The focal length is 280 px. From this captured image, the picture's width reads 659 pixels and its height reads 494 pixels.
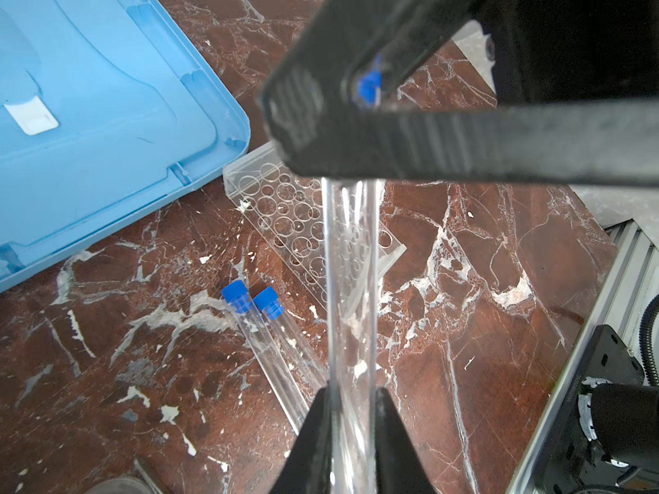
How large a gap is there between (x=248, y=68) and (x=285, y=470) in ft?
1.030

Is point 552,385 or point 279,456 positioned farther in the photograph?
point 552,385

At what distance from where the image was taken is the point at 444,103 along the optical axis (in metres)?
0.355

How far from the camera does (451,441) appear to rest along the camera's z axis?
0.220 metres

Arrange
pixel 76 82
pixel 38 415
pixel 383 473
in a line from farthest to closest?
pixel 76 82
pixel 38 415
pixel 383 473

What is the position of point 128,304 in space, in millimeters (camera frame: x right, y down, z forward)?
(-131, 35, 195)

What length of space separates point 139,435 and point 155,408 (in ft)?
0.047

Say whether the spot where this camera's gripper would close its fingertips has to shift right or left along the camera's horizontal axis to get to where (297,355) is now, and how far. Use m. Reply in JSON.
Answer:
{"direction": "left", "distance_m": 0.031}

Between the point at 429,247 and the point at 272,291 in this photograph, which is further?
the point at 429,247

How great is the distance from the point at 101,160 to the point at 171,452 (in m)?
0.190

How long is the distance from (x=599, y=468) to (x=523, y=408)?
84 millimetres

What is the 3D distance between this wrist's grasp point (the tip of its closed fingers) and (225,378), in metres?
0.132

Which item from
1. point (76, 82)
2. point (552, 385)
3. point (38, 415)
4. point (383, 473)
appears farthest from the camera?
point (552, 385)

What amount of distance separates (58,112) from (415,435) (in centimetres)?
34.8

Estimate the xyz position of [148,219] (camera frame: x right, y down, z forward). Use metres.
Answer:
(-0.130, -0.019, 0.215)

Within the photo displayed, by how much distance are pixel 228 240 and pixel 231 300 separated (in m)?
0.048

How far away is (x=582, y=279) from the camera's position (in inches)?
12.78

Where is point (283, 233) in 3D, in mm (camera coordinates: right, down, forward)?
(-37, -11, 237)

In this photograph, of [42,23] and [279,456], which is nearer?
[279,456]

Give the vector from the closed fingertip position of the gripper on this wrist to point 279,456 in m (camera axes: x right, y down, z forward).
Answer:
(-0.040, 0.080, 0.095)

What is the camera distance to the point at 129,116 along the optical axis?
230 millimetres

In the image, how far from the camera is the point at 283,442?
192 mm

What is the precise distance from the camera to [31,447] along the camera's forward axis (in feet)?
0.538

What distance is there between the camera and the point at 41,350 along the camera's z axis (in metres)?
0.177

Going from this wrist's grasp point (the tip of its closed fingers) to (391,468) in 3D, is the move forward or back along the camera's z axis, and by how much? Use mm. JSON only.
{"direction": "back", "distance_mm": 33}

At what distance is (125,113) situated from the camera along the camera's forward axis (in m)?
0.230

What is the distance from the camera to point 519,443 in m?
0.234
